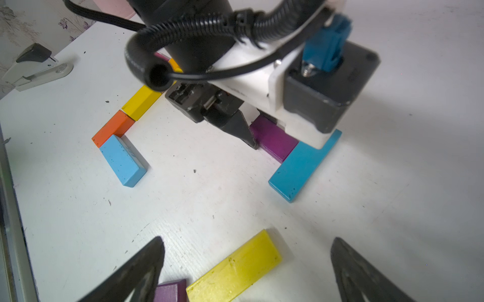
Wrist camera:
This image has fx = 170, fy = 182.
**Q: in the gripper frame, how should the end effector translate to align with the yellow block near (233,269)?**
0.010 m left; 0.073 m down

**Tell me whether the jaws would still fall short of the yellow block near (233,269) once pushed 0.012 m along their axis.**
yes

